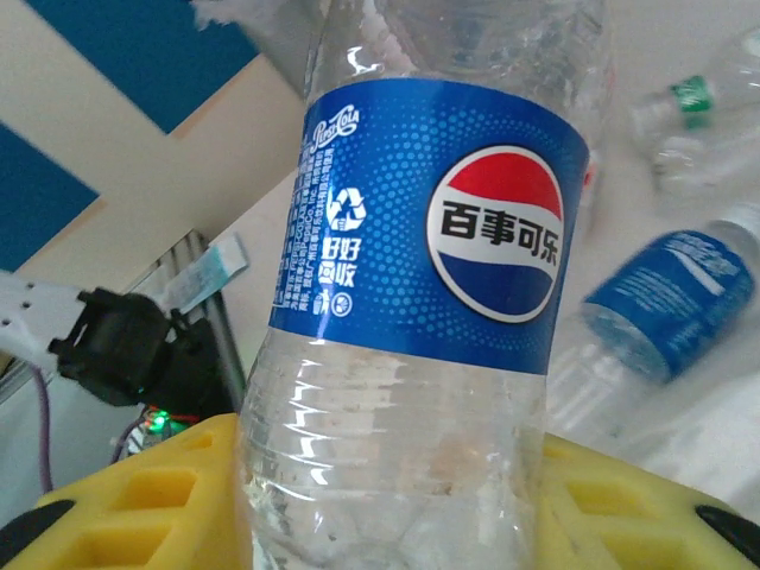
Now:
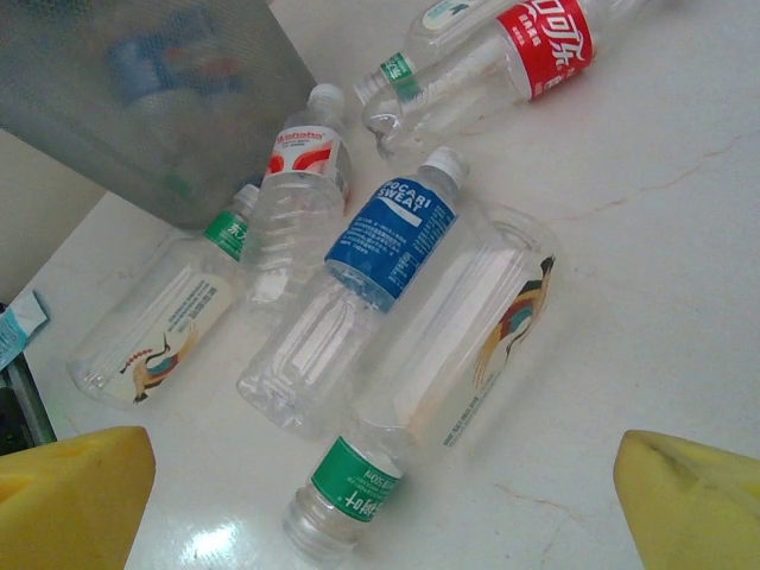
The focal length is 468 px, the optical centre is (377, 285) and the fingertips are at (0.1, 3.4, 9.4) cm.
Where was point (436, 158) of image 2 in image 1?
[743, 216]
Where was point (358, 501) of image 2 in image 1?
out of view
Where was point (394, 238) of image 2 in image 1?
[686, 301]
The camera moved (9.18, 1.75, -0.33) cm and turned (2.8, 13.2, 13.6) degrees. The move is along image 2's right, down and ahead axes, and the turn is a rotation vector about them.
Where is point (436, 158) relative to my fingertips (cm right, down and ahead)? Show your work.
Match in image 1: (743, 216)
Lens distortion: small
Corrected for the turn = (743, 216) rotated by (-2.8, -13.2, -13.6) degrees = (573, 186)
Disparity in x = 573 − 436 = 137 px
Pixels from centre = 573 − 377 = 196 px
Depth = (focal length × move right − pixels from centre × move ahead) ÷ disparity = (468 × 9.18 − 196 × (-0.33)) ÷ 137 = (4296.24 − (-64.68)) ÷ 137 = 4360.92 ÷ 137 = 31.8 cm
Right of the camera = (x − centre x) × depth ÷ focal length = (436 − 377) × 31.8 ÷ 468 = 4.0 cm
Down from the camera = (y − centre y) × depth ÷ focal length = (158 − 285) × 31.8 ÷ 468 = -8.6 cm
From the fingertips = (right, down, depth) − fingertips = (4.0, -8.6, 31.8) − (0.1, 3.4, 9.4) = (3.9, -12.0, 22.4) cm
If I closed now, would that point be between the fingertips? no
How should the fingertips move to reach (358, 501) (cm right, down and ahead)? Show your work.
Match in image 1: out of view, so can't triangulate
Depth ≈ 22.8 cm
Right of the camera = (x − centre x) × depth ÷ focal length = (358 − 377) × 22.8 ÷ 468 = -0.9 cm
Down from the camera = (y − centre y) × depth ÷ focal length = (501 − 285) × 22.8 ÷ 468 = 10.5 cm
From the fingertips = (right, down, depth) − fingertips = (-0.9, 10.5, 22.8) − (0.1, 3.4, 9.4) = (-1.0, 7.1, 13.4) cm
If I closed now, would that point be between the fingertips? no
